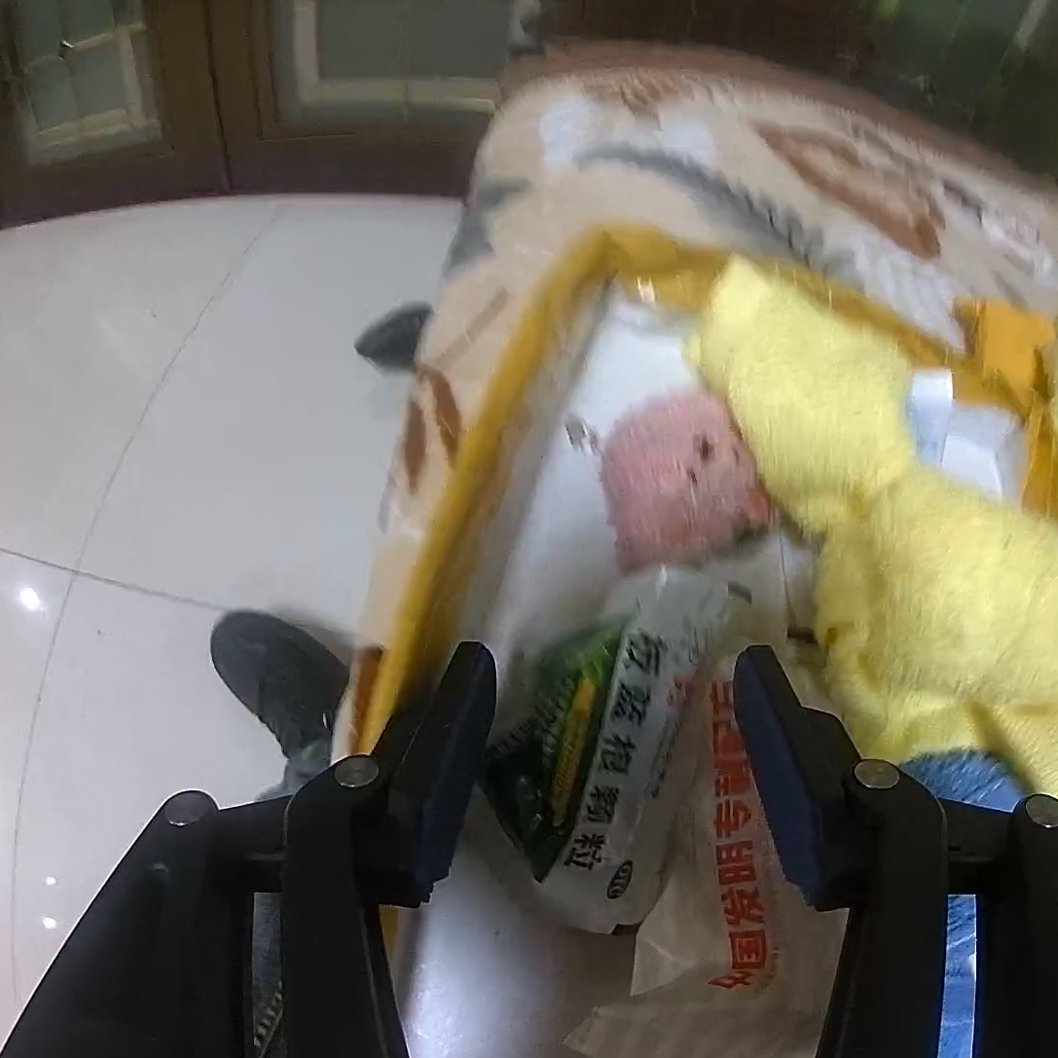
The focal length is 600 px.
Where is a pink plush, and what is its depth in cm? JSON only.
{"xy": [678, 485], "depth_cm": 15.1}
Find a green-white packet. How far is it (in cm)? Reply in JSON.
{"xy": [610, 747], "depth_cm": 11.5}
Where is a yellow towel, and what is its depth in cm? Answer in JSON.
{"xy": [941, 582], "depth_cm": 10.8}
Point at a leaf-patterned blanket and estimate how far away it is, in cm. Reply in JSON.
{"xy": [815, 164], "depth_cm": 32.3}
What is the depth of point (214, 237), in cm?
82.1
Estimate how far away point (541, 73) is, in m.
0.397
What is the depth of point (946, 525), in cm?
11.2
